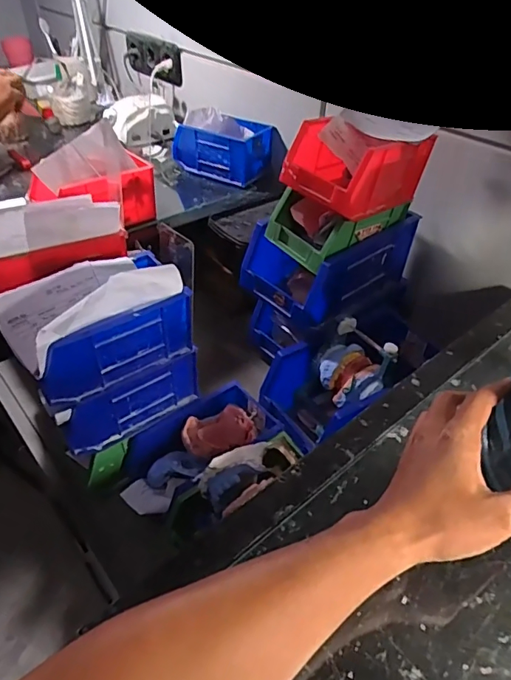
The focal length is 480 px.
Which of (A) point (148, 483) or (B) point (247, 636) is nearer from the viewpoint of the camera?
(B) point (247, 636)

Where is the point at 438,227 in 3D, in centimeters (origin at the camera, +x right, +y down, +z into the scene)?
(27.5, -17.0, 72.9)

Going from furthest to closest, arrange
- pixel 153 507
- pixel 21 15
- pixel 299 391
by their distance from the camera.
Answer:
1. pixel 21 15
2. pixel 299 391
3. pixel 153 507

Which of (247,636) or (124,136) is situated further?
(124,136)

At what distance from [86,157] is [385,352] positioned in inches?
20.36

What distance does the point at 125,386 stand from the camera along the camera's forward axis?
0.529 metres

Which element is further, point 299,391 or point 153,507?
point 299,391

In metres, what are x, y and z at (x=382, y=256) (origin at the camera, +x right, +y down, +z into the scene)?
(0.177, -0.117, 0.676)

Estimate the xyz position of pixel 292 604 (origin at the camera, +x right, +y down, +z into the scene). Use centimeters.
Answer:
(2.2, 15.5, 28.3)

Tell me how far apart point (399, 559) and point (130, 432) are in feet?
1.187

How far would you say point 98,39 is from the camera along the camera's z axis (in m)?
1.128

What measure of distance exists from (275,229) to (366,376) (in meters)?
0.218

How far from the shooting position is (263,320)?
0.761 m

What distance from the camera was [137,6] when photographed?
1.084 meters

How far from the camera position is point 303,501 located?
0.401m

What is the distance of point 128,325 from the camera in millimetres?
480

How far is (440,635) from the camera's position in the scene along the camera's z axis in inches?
12.89

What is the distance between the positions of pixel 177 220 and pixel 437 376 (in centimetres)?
48.3

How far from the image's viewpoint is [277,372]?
649mm

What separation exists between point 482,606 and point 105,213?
0.520 metres

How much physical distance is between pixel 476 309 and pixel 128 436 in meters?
0.548

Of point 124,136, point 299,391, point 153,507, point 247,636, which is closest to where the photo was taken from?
point 247,636

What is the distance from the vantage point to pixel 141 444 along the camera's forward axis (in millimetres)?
579
